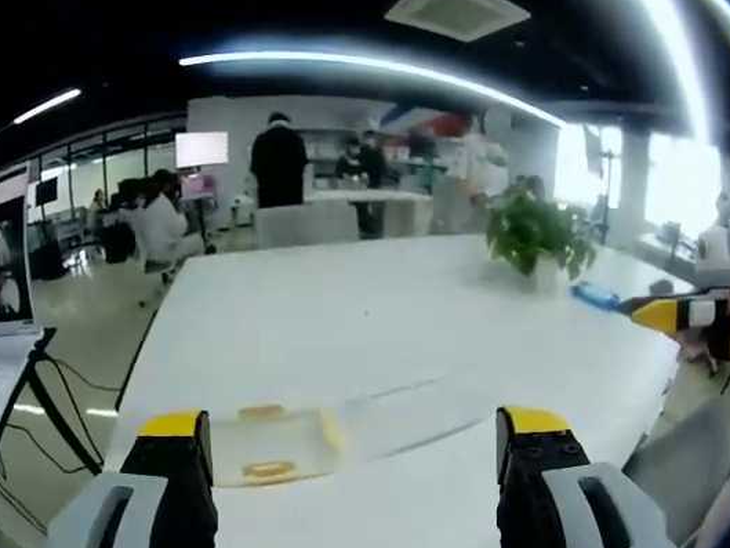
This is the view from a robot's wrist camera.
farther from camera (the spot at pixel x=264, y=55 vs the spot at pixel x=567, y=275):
The spot at pixel x=264, y=55
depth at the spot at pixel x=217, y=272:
89.8 centimetres
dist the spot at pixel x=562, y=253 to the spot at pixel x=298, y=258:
88.7 centimetres
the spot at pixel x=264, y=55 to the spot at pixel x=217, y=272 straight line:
298.9 centimetres
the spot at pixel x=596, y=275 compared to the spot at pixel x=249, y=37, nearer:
The spot at pixel x=596, y=275
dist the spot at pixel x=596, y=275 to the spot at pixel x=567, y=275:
27.1 centimetres
